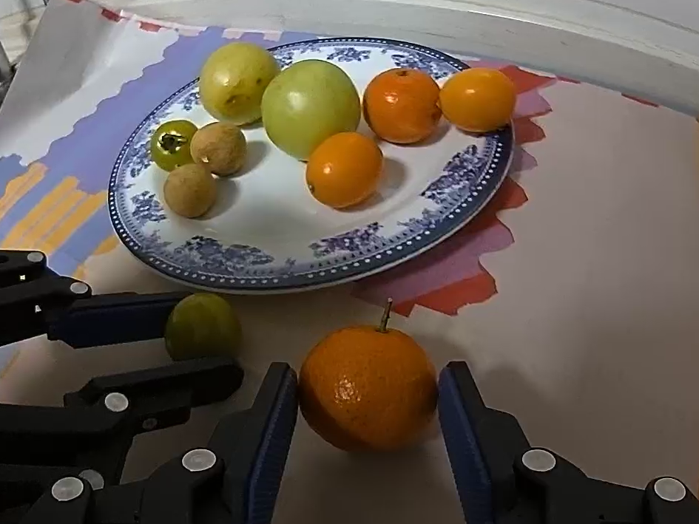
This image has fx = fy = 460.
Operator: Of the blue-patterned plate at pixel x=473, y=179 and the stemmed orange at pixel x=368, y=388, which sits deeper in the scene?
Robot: The blue-patterned plate
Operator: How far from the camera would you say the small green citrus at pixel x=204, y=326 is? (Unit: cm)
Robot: 14.6 cm
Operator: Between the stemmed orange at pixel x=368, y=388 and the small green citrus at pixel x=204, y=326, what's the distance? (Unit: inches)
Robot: 2.6 in
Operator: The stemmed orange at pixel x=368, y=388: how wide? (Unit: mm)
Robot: 37 mm
